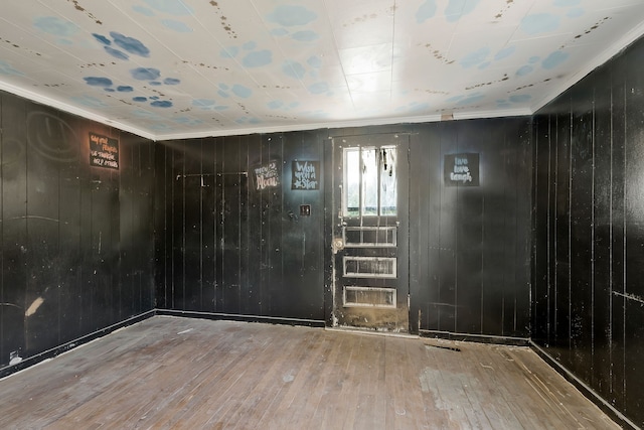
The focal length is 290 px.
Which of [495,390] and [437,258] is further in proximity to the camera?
[437,258]

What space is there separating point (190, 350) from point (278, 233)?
158cm

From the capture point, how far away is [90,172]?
10.4 ft

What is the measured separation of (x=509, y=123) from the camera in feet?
10.1

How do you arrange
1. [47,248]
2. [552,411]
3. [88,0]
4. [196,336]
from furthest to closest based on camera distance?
[196,336] > [47,248] > [552,411] > [88,0]

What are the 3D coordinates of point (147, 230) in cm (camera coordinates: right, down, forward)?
(-239, 21, 395)

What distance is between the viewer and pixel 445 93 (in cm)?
263

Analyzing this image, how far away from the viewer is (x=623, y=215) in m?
1.84

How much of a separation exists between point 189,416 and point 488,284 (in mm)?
3002

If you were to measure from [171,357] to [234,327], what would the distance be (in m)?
0.86

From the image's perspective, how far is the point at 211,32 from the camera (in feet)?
5.67

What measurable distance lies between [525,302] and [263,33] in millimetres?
3453

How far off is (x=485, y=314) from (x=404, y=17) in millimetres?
2952

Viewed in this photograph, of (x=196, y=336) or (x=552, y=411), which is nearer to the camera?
(x=552, y=411)

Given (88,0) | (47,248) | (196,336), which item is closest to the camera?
(88,0)

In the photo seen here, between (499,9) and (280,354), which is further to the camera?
(280,354)

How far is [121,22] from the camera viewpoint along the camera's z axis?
163 cm

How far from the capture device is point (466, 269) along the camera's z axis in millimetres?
3160

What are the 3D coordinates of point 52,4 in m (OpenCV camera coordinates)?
(-1.39, -1.09, 1.49)

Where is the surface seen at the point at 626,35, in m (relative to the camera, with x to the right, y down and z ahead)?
(1.88, -1.11, 1.78)

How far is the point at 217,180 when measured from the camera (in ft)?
12.6

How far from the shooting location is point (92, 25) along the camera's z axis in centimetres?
166

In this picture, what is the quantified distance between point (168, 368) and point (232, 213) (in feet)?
6.08
